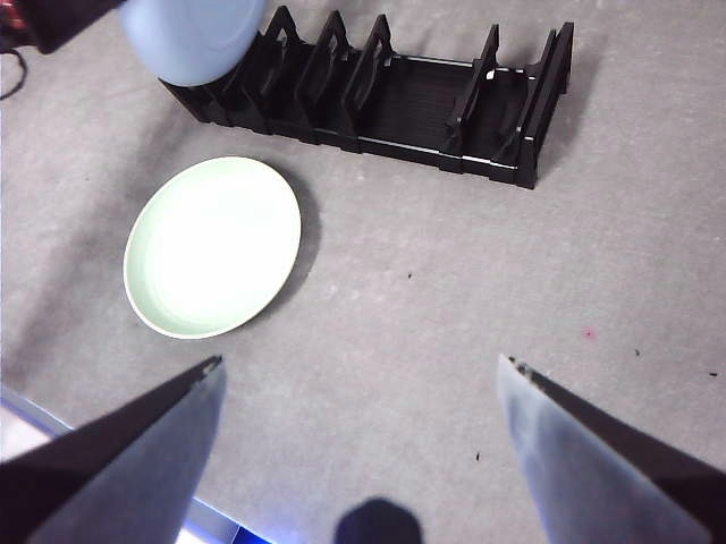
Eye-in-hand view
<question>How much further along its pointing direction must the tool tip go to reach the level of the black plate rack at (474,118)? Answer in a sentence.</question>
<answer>Counting only the direction the gripper points, the black plate rack at (474,118) is ahead of the jaw tips by 408 millimetres.</answer>
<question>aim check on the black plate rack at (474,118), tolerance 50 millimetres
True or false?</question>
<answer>False.</answer>
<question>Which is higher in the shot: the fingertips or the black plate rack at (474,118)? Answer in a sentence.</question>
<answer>In the shot, the black plate rack at (474,118) appears higher than the fingertips.</answer>
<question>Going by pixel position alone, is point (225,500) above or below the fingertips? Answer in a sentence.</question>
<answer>In the image, point (225,500) is below the fingertips.</answer>
